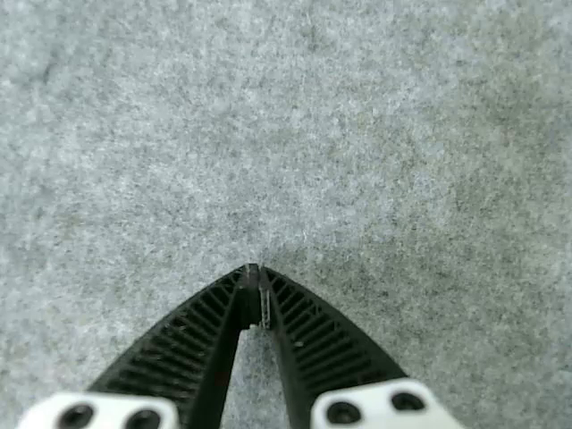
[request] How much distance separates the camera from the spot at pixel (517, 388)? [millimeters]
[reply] approx. 126 mm
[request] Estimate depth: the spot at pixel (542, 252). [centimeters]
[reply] approx. 12.9 cm
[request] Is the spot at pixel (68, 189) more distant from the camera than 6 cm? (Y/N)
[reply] Y
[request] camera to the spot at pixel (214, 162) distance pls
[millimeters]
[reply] approx. 136 mm
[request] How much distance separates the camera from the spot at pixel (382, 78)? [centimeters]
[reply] approx. 13.6 cm
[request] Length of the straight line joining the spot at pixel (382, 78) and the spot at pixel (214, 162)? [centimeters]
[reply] approx. 6.3 cm
